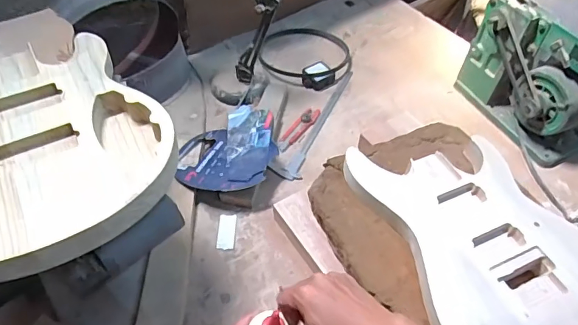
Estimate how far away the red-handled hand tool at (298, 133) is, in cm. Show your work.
Edge pixels: (319, 108), (279, 150)
Physical size across the view ≈ 13.4 cm
Size in pixels = √((319 − 279)² + (150 − 108)²) = 58 px
Focal length ≈ 440 px
Distance = focal length × physical size / size in pixels = 440 × 13.4 / 58 = 101.7 cm
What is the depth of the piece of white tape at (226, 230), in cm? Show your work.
Edge pixels: (228, 214), (224, 250)
Physical size across the view ≈ 6.9 cm
Size in pixels = √((228 − 224)² + (250 − 214)²) = 36 px
Distance = focal length × physical size / size in pixels = 440 × 6.9 / 36 = 84.3 cm
